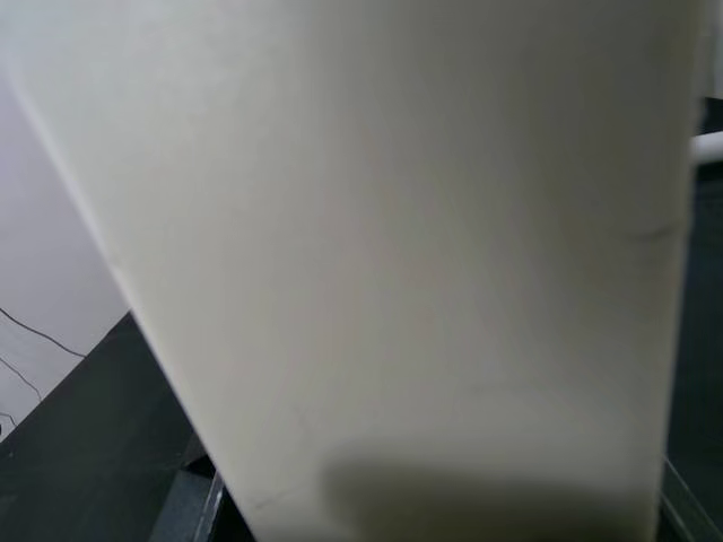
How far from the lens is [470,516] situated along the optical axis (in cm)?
6.3

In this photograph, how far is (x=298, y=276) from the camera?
52 millimetres

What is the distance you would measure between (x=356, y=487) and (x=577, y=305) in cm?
3.6

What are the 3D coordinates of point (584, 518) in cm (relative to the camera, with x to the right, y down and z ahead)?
(3.1, 3.5, 6.3)

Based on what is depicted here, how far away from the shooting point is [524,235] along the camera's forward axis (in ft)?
0.156

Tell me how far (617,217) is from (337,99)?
30 millimetres

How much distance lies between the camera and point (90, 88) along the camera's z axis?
45mm

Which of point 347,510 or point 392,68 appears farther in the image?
point 347,510

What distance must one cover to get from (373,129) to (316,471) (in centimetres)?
4.3

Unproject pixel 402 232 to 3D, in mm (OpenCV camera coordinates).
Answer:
(4, -4, 48)

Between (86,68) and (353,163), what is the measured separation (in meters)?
0.028

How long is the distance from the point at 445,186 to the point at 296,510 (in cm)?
4.8

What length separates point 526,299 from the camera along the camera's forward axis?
0.051 metres

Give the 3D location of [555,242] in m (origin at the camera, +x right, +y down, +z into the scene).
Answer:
(0.020, -0.003, 0.048)

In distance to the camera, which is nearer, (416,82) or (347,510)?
(416,82)

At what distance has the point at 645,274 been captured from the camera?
4.8 centimetres

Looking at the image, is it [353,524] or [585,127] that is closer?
[585,127]

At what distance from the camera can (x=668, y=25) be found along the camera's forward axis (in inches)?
1.49

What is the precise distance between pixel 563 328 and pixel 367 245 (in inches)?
0.96

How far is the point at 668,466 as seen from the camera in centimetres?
6.2

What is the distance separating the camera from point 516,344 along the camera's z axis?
54 millimetres
